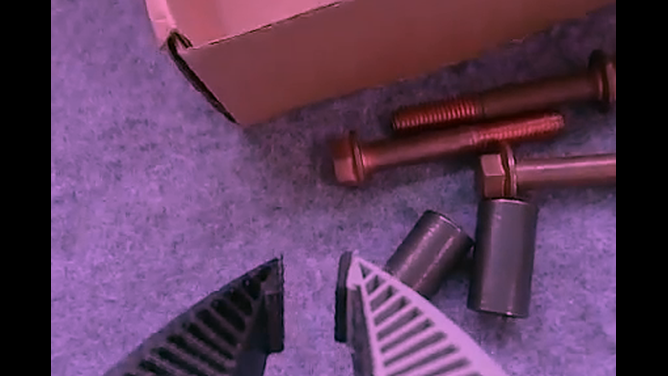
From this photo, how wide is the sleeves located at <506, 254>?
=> approx. 0.017 m
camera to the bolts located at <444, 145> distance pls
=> approx. 0.188 m
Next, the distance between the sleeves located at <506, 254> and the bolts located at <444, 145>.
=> approx. 0.039 m
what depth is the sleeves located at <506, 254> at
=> approx. 0.171 m
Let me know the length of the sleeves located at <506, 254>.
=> approx. 0.033 m
